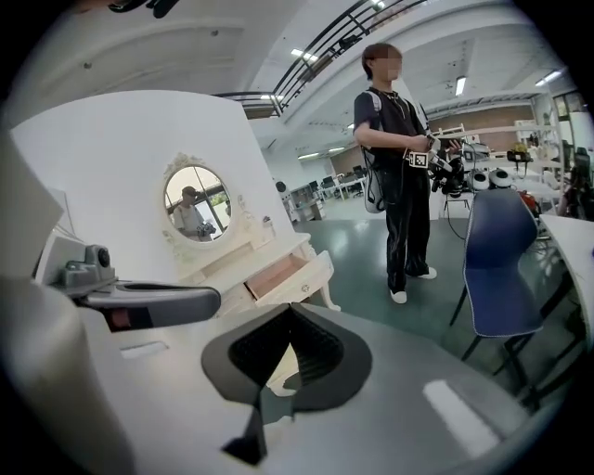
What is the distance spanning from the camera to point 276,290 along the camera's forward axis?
1.737ft

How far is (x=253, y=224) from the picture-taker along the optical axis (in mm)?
1058

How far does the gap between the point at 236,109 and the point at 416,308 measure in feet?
7.091

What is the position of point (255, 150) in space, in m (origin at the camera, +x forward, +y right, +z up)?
(1.069, -0.337, 0.719)

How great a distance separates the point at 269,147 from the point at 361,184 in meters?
3.768

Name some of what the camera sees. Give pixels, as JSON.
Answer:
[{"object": "drawer", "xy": [288, 273]}]

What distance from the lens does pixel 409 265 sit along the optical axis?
100.3 cm

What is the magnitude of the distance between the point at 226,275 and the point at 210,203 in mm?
532

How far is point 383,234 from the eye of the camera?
200.7 centimetres

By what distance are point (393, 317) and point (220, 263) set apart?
4.171 feet

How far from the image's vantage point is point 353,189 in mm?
5798

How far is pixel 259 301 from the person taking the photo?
0.491 m

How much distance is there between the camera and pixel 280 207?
121.0 cm

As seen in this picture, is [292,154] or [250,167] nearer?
[250,167]

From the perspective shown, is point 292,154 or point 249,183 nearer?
point 249,183

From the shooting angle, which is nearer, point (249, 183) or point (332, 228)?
point (249, 183)

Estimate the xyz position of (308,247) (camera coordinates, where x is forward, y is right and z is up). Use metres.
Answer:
(0.878, 0.084, -0.077)

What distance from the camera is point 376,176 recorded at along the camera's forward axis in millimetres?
807
